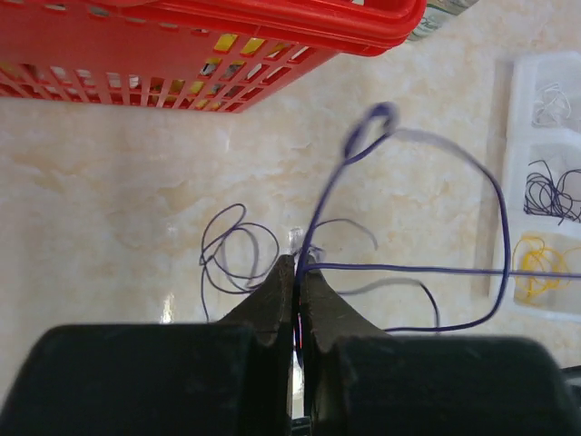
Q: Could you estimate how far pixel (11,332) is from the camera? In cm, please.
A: Roughly 30.3 centimeters.
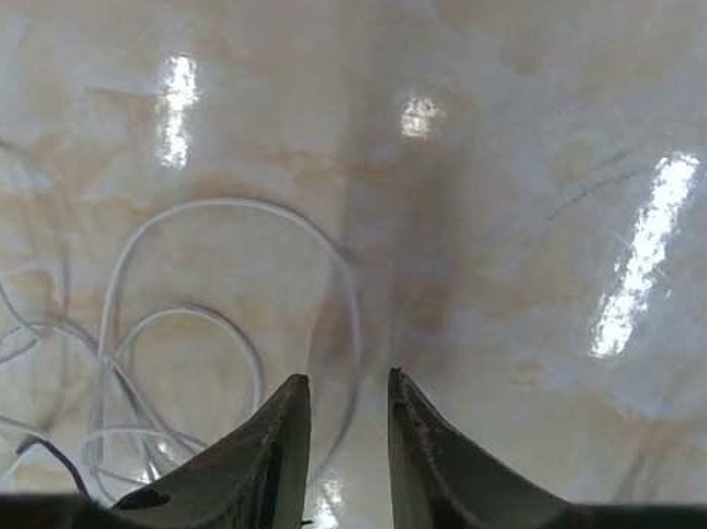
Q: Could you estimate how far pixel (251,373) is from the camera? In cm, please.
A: Roughly 16.1 centimeters.
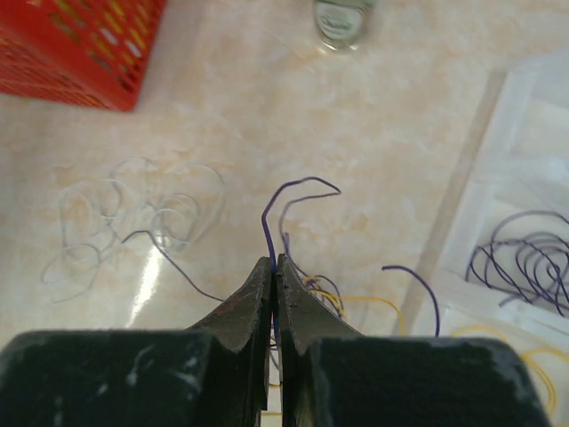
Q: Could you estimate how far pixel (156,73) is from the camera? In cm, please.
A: Roughly 42.7 centimeters.
